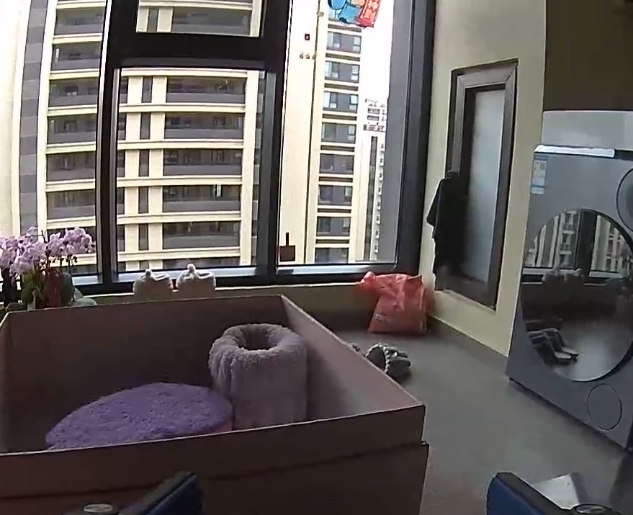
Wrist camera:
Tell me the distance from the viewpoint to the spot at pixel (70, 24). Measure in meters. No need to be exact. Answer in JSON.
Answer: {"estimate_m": 1.90}
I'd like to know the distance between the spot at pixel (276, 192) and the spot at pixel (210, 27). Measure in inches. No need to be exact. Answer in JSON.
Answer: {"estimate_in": 31}
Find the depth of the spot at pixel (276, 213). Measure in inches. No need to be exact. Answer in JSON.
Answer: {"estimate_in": 91}
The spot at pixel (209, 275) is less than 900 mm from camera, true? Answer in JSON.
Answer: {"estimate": false}
